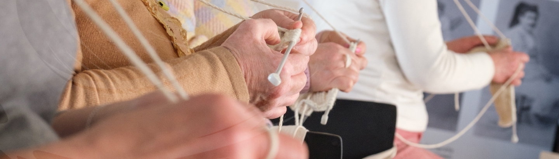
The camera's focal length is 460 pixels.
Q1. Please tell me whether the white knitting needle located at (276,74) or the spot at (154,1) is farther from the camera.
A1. The spot at (154,1)

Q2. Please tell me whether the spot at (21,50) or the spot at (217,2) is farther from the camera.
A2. The spot at (217,2)

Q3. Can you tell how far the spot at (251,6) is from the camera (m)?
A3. 0.626 m

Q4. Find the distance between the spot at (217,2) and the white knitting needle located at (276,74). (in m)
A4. 0.129 m

